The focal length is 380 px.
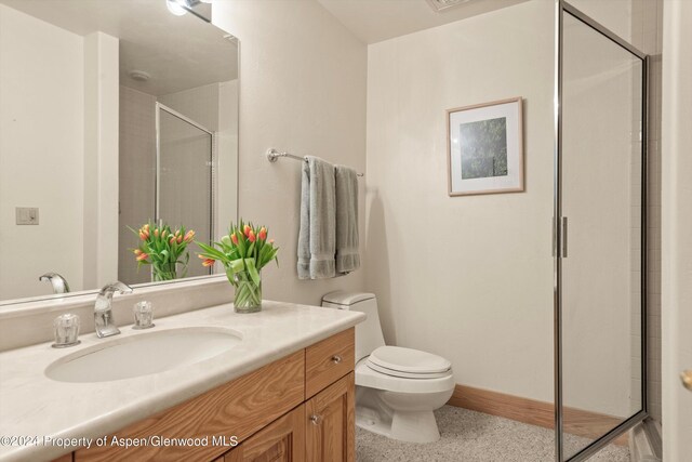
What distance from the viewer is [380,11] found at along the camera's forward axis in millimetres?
2271

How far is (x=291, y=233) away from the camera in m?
1.99

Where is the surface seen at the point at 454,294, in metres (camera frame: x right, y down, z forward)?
(0.67, 0.40, 2.36)

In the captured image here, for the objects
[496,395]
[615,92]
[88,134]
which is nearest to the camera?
[88,134]

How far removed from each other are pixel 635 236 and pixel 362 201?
1543 mm

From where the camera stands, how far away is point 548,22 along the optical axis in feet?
6.90

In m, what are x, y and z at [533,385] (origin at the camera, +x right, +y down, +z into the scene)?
(1.05, 0.87, 2.13)

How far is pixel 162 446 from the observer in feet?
2.19

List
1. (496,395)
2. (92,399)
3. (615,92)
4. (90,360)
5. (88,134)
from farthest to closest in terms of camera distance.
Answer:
(496,395) → (615,92) → (88,134) → (90,360) → (92,399)

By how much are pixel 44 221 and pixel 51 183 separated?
0.35 feet

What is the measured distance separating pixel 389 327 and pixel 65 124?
210cm

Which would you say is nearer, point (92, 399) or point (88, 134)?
point (92, 399)

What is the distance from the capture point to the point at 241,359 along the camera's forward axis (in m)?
0.84

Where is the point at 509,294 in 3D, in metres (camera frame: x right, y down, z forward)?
(0.95, 0.37, 2.20)

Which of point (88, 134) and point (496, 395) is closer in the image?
point (88, 134)

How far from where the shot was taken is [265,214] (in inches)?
71.5

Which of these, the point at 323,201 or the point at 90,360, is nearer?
the point at 90,360

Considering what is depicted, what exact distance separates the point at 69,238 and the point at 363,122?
1.98 meters

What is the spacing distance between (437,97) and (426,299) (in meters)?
1.29

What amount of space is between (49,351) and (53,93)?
691 mm

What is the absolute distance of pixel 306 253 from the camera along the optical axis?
199 cm

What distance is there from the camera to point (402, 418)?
6.43ft

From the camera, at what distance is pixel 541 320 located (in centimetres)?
212
